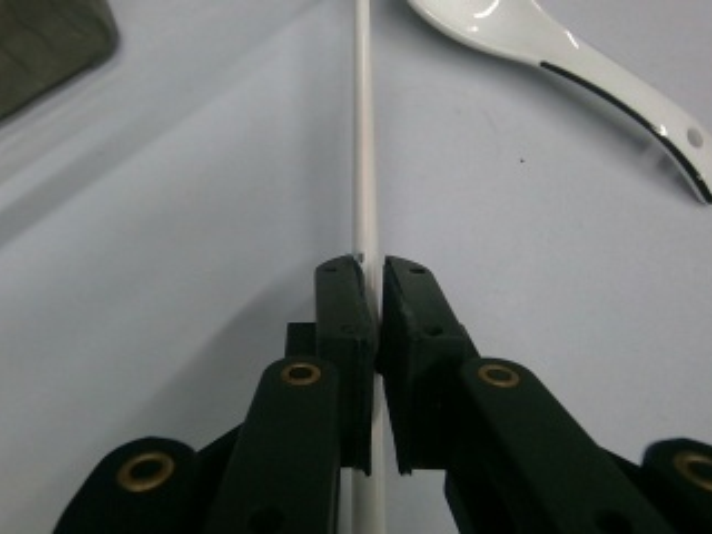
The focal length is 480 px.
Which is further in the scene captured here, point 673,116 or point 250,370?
point 673,116

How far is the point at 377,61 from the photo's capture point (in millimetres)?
155

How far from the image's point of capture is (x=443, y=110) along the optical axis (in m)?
0.152

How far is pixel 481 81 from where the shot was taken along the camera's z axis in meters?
0.158

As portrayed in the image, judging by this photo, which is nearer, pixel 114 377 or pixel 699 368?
pixel 114 377

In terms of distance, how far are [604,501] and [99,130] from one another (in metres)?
0.144

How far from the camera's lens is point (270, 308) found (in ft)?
0.402

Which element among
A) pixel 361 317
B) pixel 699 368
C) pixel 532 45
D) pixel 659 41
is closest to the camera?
pixel 361 317

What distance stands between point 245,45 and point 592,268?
0.124m

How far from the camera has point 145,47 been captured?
0.145 m

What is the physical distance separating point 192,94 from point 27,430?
0.328 ft

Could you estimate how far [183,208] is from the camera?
0.129 m

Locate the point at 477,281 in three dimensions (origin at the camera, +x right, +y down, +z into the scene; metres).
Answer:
(0.033, 0.004, 0.133)

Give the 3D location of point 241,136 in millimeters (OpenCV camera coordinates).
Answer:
(-34, -38, 139)

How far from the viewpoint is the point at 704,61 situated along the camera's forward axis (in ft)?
0.572

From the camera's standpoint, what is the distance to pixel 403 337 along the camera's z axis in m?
0.079

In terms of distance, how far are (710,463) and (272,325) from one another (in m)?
0.089

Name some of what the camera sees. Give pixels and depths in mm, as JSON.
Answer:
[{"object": "white chopstick", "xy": [366, 134], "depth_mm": 143}]
